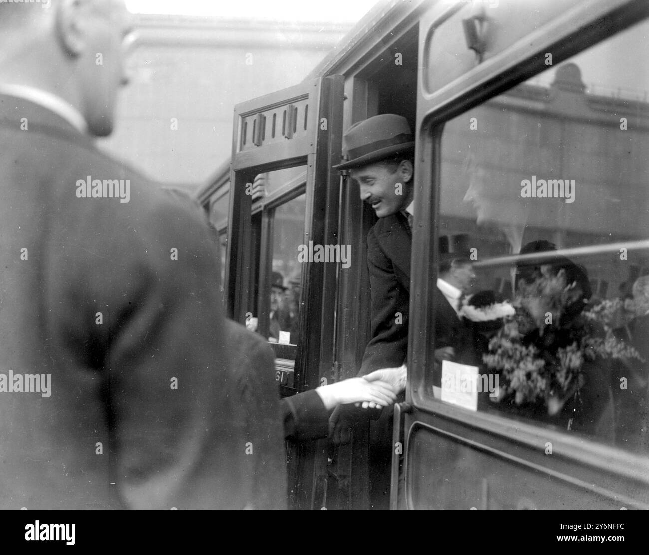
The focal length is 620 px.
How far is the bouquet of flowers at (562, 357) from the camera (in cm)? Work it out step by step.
Endpoints: (483, 357), (641, 357)
Physical span ≈ 35.4 cm
Span in the image = 641 - 483 = 158 px
Distance = focal length · physical span / span in the image = 620 · 35.4 / 158 = 138.9 cm
